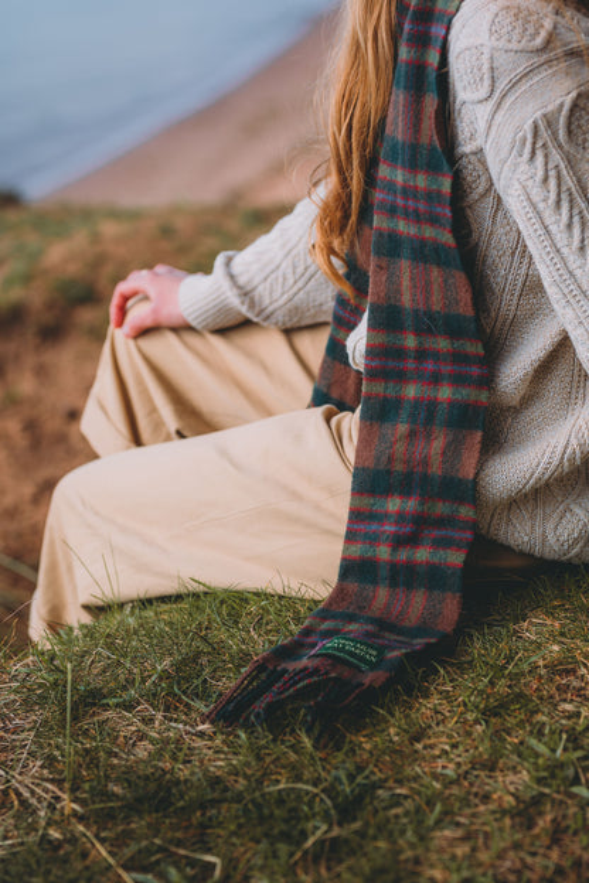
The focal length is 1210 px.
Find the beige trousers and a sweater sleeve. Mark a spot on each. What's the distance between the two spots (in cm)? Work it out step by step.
Beige trousers: pixel (208, 477), depth: about 158.6 cm
Sweater sleeve: pixel (262, 282), depth: about 173.6 cm
Gap across the image: about 28.4 cm
Depth gap = 173.6 - 158.6 = 15.0 cm
Total distance = sqrt(gap across the image^2 + depth gap^2) = sqrt(28.4^2 + 15.0^2) = 32.1 cm
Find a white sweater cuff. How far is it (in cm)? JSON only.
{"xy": [208, 300], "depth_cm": 175.5}
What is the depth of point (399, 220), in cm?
145.2
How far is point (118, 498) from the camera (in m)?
1.64
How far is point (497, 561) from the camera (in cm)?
157.6
